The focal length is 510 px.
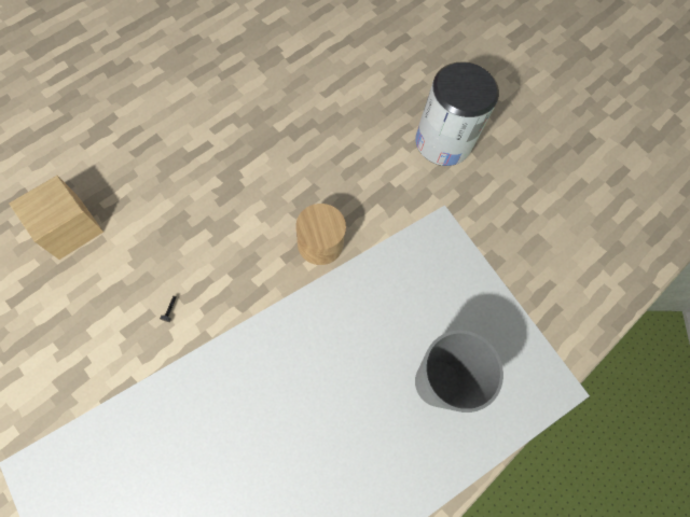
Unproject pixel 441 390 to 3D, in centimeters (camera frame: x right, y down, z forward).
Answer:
(10.3, 14.2, 54.1)

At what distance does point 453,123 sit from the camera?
55.7 centimetres

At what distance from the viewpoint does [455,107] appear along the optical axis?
541 millimetres

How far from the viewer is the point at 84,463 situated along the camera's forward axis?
19.75 inches

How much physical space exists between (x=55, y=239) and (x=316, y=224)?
27.9 centimetres

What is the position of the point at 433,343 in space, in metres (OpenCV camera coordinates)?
(0.081, 0.077, 0.462)

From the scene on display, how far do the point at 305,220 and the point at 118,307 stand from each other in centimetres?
22.9

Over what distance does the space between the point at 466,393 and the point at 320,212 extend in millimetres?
244

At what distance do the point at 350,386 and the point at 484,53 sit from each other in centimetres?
49.6

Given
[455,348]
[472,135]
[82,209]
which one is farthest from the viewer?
[472,135]

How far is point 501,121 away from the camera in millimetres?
672

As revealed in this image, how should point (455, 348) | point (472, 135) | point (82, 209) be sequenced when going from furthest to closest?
point (472, 135) > point (82, 209) > point (455, 348)

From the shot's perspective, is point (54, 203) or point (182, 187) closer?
point (54, 203)

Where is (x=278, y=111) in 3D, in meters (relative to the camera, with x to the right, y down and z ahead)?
(-0.086, -0.192, 0.658)

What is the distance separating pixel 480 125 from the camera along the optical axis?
1.861 ft

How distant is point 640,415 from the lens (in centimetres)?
143.8

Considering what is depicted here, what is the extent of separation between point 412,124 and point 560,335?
1.046 ft

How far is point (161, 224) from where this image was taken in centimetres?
59.4

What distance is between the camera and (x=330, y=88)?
674 millimetres

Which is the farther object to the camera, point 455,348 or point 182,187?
point 182,187

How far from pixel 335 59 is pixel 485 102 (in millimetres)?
243

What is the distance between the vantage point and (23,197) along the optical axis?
53.6 cm

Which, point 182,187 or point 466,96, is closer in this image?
point 466,96
